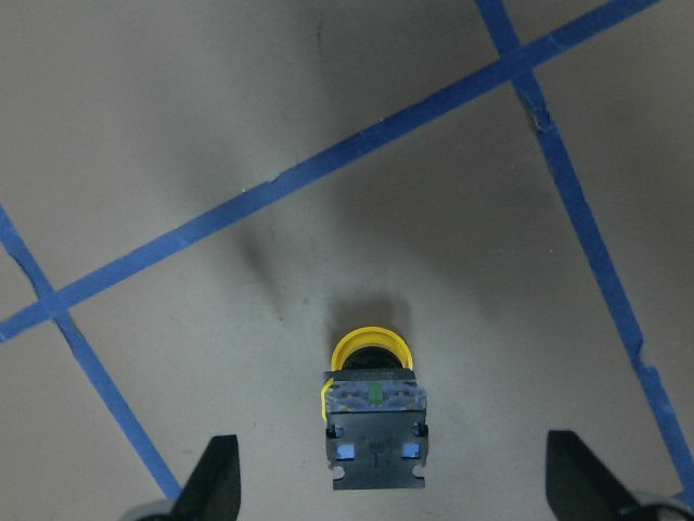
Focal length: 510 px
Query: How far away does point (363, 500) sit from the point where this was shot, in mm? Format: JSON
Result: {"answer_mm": 271}
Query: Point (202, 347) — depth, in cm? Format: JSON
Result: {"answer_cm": 25.2}
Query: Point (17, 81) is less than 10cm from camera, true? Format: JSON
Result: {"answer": false}
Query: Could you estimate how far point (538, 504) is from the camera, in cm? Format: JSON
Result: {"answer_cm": 26.8}
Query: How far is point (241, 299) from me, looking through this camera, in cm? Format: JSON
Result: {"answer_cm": 24.5}
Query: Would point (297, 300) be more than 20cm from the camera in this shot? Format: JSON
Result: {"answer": true}
